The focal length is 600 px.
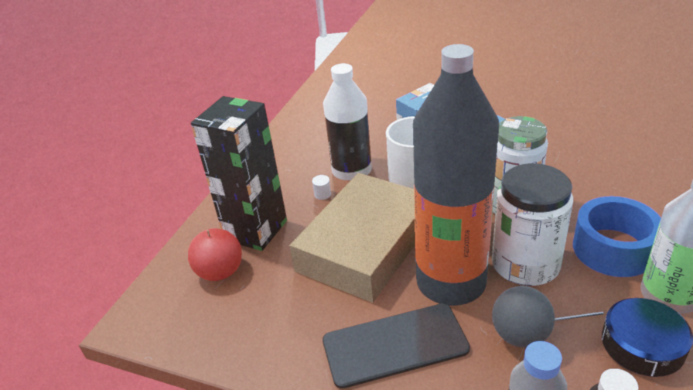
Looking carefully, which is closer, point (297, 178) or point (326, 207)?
point (326, 207)

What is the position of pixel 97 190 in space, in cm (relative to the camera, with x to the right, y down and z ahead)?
(-104.4, -1.8, 252.6)

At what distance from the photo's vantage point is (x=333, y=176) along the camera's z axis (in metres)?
0.962

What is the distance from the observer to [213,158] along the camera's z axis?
76.3cm

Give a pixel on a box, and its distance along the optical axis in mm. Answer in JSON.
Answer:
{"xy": [241, 169], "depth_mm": 752}

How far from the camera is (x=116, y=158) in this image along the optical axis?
2712 millimetres

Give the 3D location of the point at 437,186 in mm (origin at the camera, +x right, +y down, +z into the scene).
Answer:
(94, -9, 627)

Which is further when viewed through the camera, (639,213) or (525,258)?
(639,213)

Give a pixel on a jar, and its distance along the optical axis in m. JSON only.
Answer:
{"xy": [531, 224], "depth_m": 0.679}

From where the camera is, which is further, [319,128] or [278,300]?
[319,128]

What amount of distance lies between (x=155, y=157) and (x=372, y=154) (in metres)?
1.912

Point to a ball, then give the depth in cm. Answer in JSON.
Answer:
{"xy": [523, 316], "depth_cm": 63.6}

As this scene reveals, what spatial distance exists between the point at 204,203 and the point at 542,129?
508 mm

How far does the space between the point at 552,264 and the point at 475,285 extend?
9.7cm

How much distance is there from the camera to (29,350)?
1.876 meters

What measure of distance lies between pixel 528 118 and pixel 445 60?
271 millimetres

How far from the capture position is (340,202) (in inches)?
32.66

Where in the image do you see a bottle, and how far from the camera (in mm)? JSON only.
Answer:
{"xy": [454, 183], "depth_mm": 617}

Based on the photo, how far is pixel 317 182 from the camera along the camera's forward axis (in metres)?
0.906

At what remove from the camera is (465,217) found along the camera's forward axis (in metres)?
0.645

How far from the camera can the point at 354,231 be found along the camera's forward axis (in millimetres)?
779
